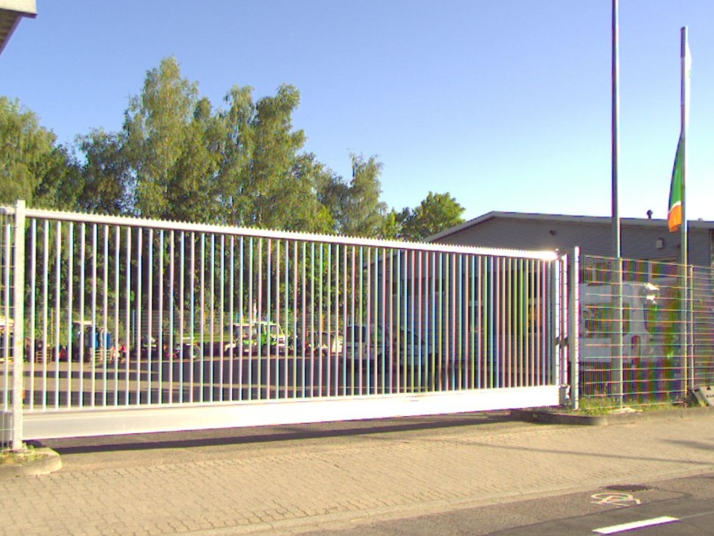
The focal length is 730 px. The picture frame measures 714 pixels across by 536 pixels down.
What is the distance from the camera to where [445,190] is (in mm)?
75298

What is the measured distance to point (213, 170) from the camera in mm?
54701

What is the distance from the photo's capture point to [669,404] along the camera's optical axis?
13218mm

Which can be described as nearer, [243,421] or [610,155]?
[243,421]

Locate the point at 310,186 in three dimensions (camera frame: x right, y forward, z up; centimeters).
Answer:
(-449, 6861, 722)

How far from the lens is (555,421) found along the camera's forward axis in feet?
36.4

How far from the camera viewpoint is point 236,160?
57999mm

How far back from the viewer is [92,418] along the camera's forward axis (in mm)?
7794

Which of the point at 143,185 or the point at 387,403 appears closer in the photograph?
the point at 387,403

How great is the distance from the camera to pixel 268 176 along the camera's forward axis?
56688 mm

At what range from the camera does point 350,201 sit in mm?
68681

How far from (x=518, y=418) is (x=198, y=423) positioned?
4.73 metres

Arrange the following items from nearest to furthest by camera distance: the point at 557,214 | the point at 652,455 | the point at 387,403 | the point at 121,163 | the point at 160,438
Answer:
the point at 160,438, the point at 652,455, the point at 387,403, the point at 557,214, the point at 121,163

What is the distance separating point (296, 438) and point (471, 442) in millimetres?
2200

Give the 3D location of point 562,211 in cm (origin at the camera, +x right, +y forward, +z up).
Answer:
(707, 2706, 187)

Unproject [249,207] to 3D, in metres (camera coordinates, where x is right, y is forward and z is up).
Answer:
(-8.38, 56.07, 4.46)

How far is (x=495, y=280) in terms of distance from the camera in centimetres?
1188

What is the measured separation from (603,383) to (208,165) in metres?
43.2

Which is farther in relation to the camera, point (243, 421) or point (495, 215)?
point (495, 215)

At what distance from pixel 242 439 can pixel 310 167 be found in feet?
173

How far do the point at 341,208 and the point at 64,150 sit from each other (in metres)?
26.6

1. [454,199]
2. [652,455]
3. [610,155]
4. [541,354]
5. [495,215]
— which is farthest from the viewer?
[454,199]

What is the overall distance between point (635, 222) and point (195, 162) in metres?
32.9
